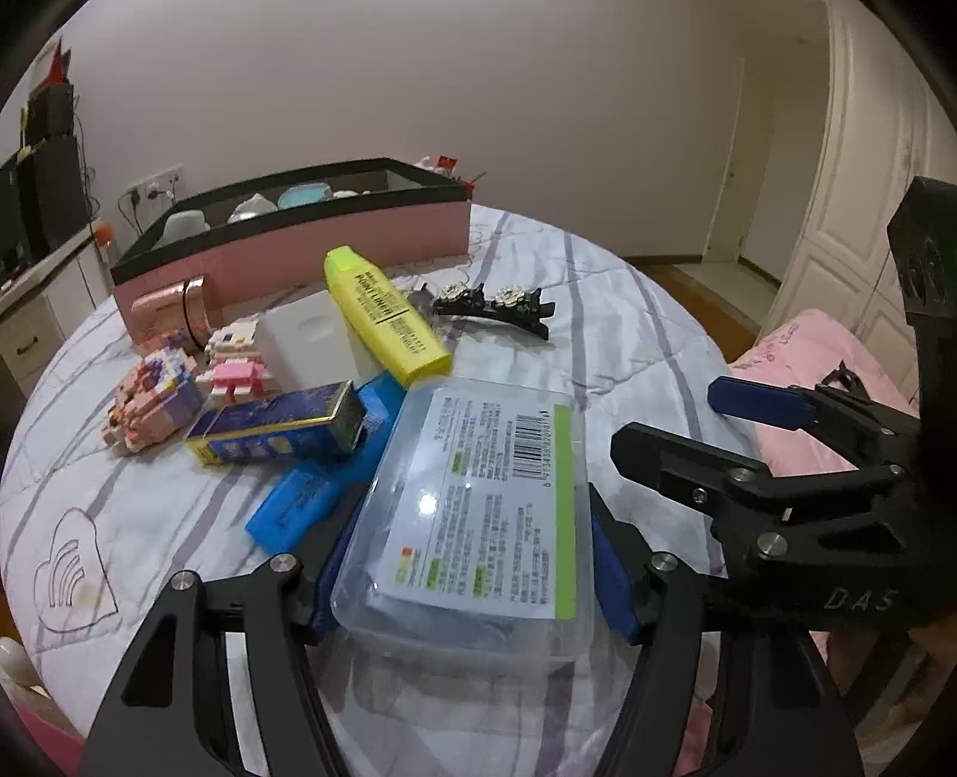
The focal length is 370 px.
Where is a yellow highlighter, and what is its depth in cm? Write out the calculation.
Position in the image: (383, 315)
Edge pixels: (358, 337), (406, 298)
Size in pixels = √((406 − 358)² + (337 − 298)²) = 62 px
True size ≈ 2.5 cm
Distance = focal length × true size / size in pixels = 370 × 2.5 / 62 = 14.9 cm
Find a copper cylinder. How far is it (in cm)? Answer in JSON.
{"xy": [172, 305], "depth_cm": 15.0}
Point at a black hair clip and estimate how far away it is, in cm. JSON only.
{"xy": [497, 305], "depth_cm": 18.7}
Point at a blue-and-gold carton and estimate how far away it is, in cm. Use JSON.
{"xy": [276, 428], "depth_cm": 10.8}
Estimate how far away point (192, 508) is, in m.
0.104
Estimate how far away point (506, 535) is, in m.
0.081
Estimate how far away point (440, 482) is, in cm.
9.2
